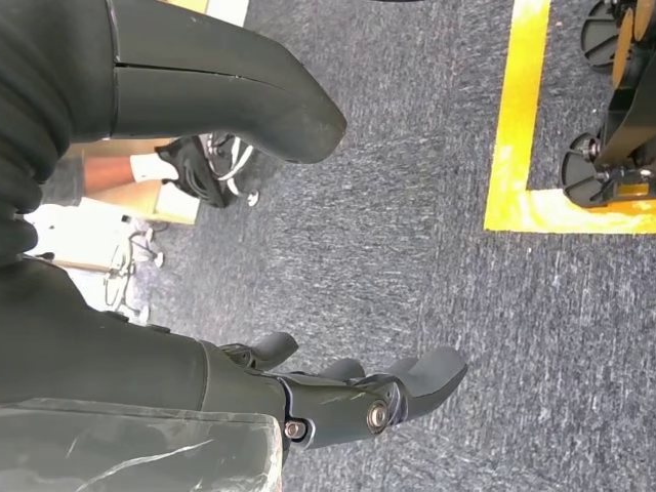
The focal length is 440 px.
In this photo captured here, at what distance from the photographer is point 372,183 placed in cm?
85.9

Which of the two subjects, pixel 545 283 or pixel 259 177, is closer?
pixel 545 283

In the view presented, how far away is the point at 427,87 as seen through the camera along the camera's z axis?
79.4 cm

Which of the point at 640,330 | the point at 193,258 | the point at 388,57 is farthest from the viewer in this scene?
the point at 193,258

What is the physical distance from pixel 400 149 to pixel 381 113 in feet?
0.35

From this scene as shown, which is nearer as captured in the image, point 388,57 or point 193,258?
point 388,57

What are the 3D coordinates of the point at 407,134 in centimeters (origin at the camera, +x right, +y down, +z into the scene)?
(14.7, -20.5, 81.1)

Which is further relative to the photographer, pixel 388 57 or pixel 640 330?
pixel 388 57

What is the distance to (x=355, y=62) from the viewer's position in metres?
0.98

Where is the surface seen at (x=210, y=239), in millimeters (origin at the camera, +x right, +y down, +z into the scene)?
(-369, -21, 1403)

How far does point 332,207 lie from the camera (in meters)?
0.95

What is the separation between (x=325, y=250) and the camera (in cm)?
93.4

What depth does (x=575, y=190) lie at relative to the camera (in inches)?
21.18

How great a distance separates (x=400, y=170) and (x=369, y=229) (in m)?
0.12

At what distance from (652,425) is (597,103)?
388 mm

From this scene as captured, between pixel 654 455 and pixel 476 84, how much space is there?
0.56 metres

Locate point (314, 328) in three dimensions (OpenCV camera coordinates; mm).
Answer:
(-28, 171, 913)

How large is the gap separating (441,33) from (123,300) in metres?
1.74

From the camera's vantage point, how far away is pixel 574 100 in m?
0.58

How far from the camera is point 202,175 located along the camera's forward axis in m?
1.27

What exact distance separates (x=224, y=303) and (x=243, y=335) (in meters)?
0.15

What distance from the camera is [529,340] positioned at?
1.847 ft

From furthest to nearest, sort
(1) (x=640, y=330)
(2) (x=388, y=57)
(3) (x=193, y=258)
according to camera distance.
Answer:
(3) (x=193, y=258) → (2) (x=388, y=57) → (1) (x=640, y=330)
